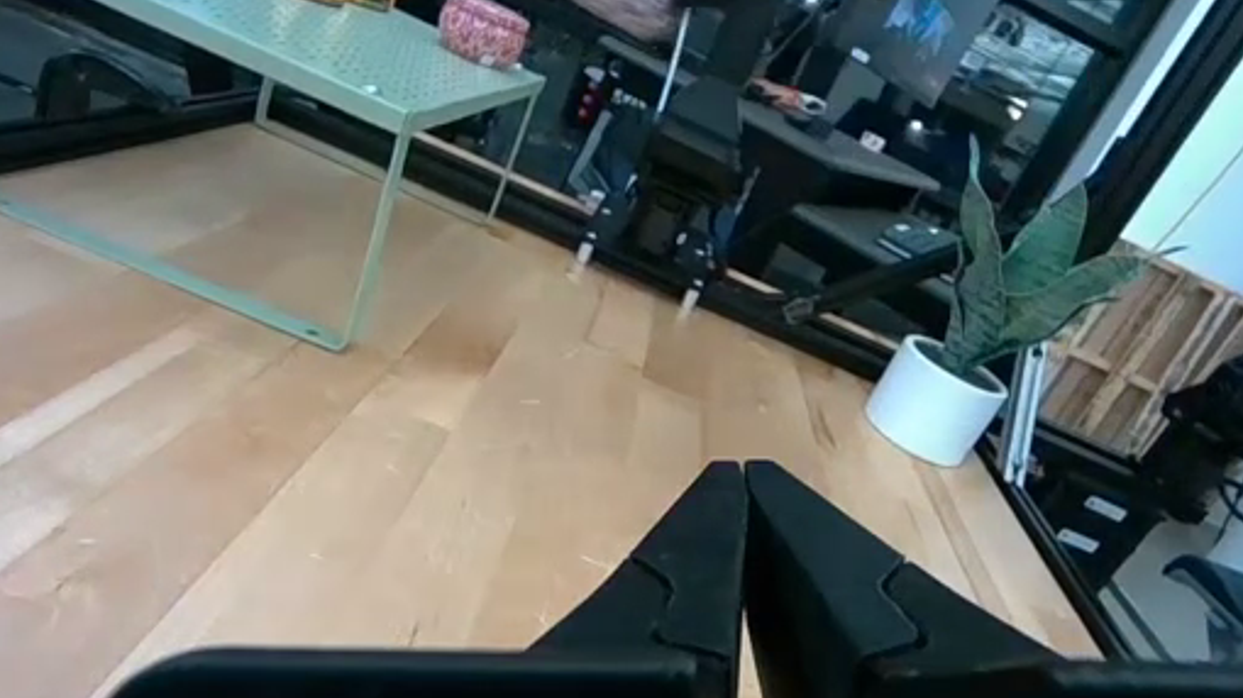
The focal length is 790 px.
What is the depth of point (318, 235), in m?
0.540
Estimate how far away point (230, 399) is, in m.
0.355
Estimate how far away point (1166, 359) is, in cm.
183.0
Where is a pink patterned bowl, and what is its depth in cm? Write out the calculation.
Pixel: (487, 28)
Opposite edges: (439, 12), (522, 49)
Size in the image = √((522 − 439)² + (49 − 12)²) = 91 px
True size ≈ 6.4 cm
Distance = focal length × true size / size in the image = 790 × 6.4 / 91 = 55.6 cm
